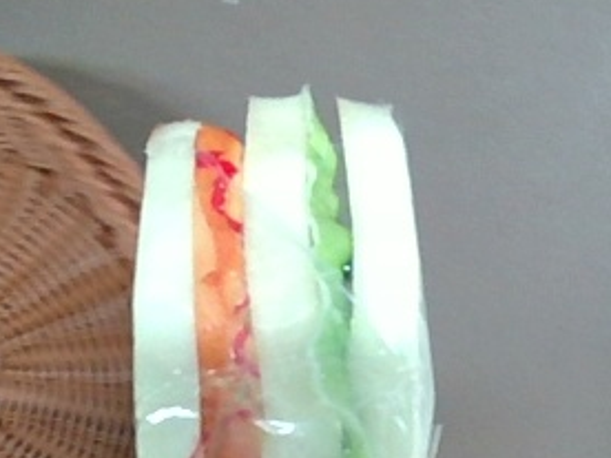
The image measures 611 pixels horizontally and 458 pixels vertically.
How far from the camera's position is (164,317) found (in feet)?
0.43

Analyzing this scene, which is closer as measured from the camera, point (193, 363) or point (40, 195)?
point (193, 363)

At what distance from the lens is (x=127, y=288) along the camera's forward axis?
1.237ft

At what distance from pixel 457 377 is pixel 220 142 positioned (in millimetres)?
247

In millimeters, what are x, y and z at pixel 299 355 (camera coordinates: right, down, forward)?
(-1, 19, 127)

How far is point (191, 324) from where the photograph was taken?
0.427 ft

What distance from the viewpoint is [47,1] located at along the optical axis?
15.69 inches

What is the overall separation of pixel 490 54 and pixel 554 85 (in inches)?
1.16

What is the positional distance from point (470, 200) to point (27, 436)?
0.728 feet

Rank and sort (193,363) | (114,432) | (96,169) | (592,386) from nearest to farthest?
(193,363)
(96,169)
(592,386)
(114,432)

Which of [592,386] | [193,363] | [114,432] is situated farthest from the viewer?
[114,432]

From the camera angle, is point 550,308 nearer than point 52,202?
Yes

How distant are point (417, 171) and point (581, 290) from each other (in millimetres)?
86

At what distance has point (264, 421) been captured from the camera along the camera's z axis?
0.12 metres

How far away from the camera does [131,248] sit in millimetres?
370

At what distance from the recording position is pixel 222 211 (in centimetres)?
13.9

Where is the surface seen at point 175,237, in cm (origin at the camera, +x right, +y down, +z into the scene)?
(-2.0, 0.2, 13.6)

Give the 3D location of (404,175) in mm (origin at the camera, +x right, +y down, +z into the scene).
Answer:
(16, -8, 142)

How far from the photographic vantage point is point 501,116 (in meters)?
0.36

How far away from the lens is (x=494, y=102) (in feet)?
1.19

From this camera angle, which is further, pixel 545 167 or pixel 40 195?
pixel 40 195

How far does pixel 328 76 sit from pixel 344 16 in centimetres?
2.5

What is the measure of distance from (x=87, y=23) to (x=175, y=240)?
28.4cm
